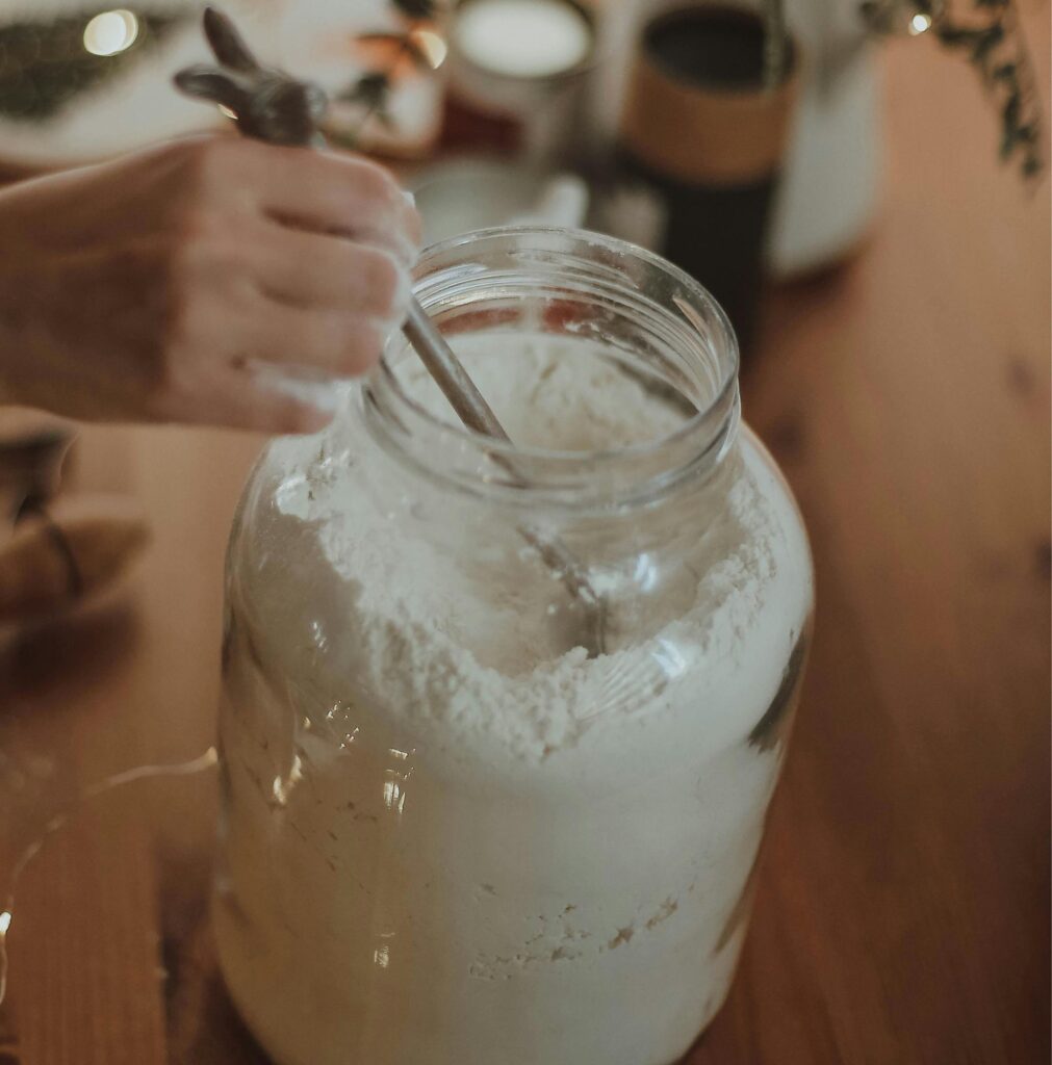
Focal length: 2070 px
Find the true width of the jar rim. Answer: 9.7 centimeters
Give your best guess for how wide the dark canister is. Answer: 7.6 centimeters
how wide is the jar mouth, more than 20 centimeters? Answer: no
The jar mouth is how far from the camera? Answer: 67.2 centimeters
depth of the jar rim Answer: 56.2 centimeters
